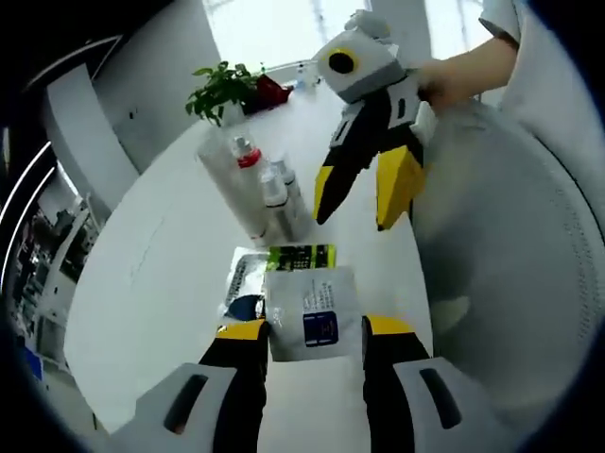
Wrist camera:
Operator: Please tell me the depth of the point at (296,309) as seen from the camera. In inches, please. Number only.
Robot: 4.7
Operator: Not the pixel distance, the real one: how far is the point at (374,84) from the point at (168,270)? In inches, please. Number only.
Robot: 17.5
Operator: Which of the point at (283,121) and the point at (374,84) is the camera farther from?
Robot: point at (283,121)
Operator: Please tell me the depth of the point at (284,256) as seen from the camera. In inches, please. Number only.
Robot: 11.4
